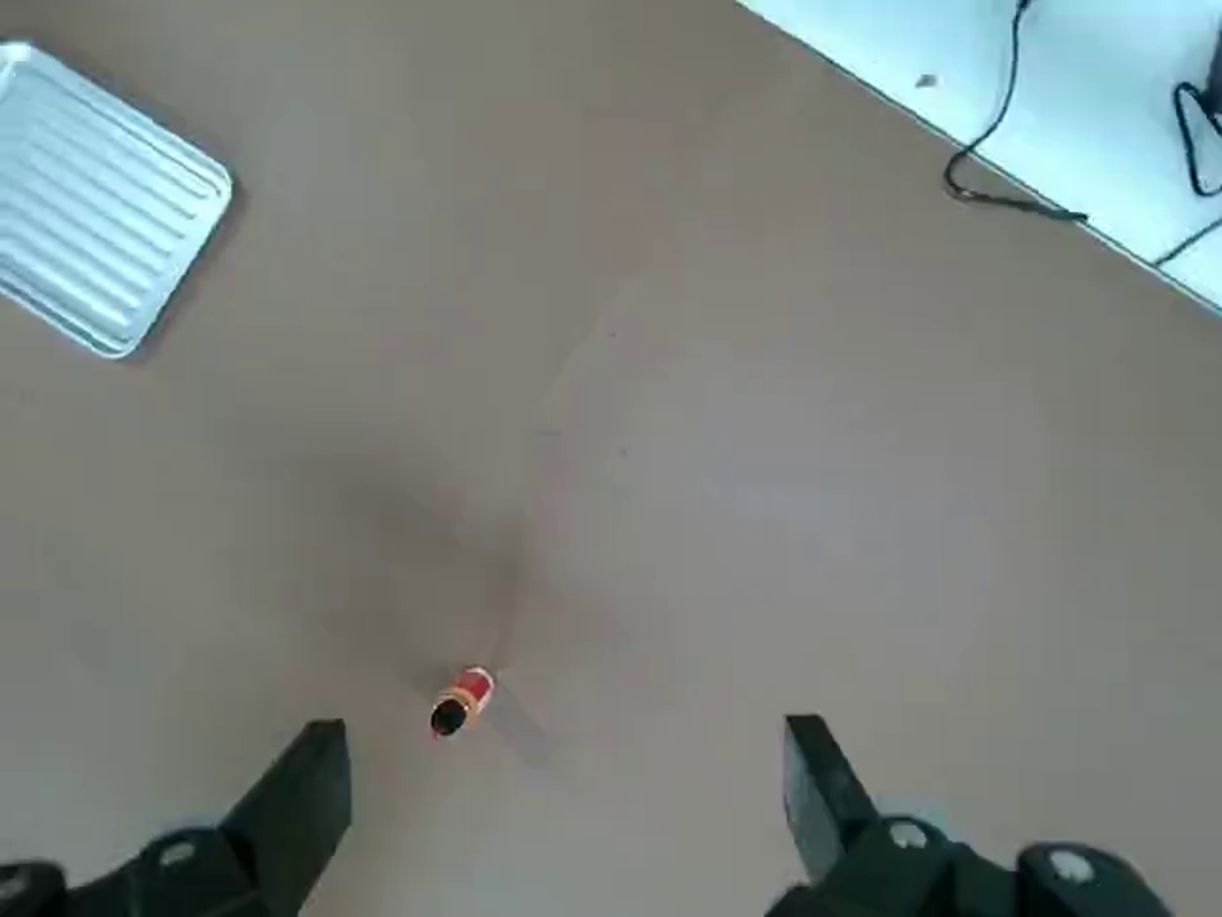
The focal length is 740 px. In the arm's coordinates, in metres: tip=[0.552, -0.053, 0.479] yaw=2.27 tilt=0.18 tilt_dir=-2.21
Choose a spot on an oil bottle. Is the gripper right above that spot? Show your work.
Oil bottle: pixel (461, 700)
Where the gripper would land: (630, 559)
Offset right in the picture ≈ -0.124 m
Offset up in the picture ≈ -0.098 m
Picture right, in the arm's axes = (cos(yaw), sin(yaw)) = (cos(2.27), sin(2.27)) = (-0.644, 0.765)
Picture up, in the arm's axes = (-sin(yaw), cos(yaw)) = (-0.765, -0.644)
Move = offset right × picture right + offset up × picture up = -0.124 × (-0.644, 0.765) + (-0.098) × (-0.765, -0.644) = (0.155, -0.032) m
Target = tip + move = (0.552, -0.053) + (0.155, -0.032) = (0.707, -0.085) m
Length of the move = √(0.155² + (-0.032)²) = 0.158 m
Lined up (within 0.02 m)? 0.158 ≥ 0.02, so no
